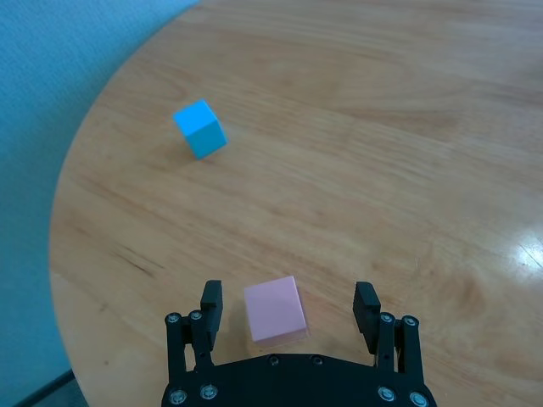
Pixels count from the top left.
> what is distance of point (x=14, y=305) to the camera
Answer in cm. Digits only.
62.1
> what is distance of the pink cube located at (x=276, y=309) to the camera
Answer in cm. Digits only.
18.5
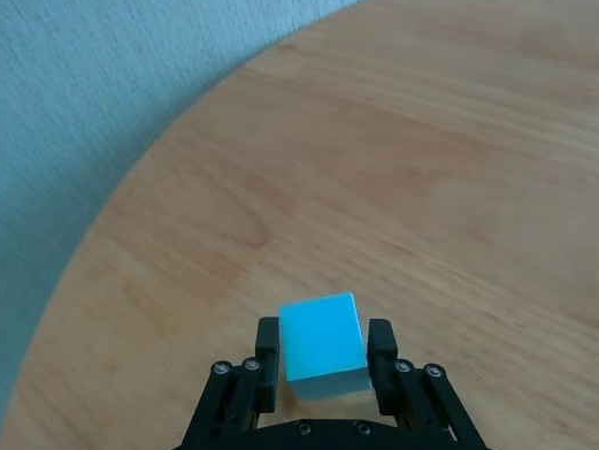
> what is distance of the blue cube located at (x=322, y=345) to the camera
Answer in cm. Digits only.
16.0
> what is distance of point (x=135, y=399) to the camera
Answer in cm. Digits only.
19.8
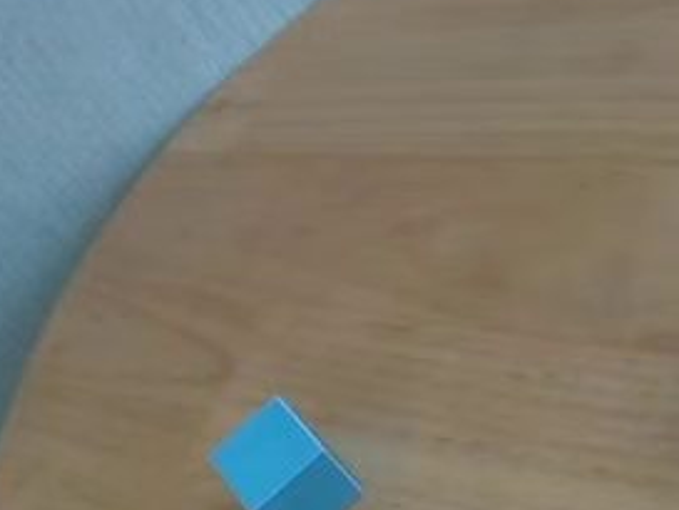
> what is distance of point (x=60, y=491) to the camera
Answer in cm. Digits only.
36.4
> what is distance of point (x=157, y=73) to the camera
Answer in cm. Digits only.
47.3
